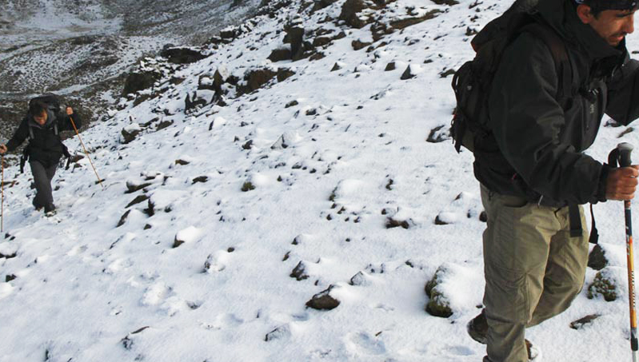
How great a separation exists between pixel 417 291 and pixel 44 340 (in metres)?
3.54

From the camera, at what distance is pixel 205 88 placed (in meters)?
16.1

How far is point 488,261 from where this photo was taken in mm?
2371

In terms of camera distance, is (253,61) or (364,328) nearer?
(364,328)

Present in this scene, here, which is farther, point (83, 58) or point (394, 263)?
point (83, 58)

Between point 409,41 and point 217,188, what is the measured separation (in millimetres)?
7124

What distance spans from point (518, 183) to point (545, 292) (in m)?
0.81

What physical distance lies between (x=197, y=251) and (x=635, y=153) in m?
4.92

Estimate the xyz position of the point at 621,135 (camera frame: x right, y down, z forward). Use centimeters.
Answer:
(353, -53, 512)

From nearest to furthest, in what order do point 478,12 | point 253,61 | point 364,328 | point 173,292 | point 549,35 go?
point 549,35, point 364,328, point 173,292, point 478,12, point 253,61

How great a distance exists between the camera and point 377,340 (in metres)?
3.38

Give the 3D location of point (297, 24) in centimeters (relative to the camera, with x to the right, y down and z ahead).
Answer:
(-82, -611, 1798)

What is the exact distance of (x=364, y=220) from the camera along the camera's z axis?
508 centimetres

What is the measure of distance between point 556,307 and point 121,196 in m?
7.51

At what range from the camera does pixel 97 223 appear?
7487 mm

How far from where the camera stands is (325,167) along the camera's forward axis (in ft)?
21.7

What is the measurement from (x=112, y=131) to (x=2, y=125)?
29.5 feet

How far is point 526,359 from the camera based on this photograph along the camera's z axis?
2.44 metres

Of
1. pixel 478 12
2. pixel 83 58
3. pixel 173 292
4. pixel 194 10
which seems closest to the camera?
pixel 173 292

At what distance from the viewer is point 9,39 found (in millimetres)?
44825

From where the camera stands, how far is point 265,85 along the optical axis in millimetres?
14431

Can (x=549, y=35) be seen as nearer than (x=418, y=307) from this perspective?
Yes

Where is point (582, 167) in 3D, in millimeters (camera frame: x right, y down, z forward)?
(1094, -56, 1846)
